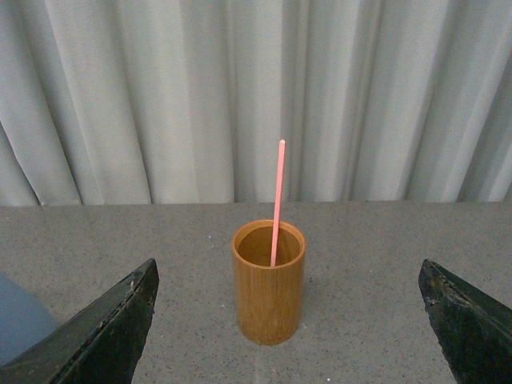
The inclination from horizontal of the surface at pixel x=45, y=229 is 0°.
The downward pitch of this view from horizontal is 30°.
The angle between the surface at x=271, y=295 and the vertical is 1°.
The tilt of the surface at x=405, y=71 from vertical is 2°.
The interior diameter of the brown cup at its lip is 7.0 cm.
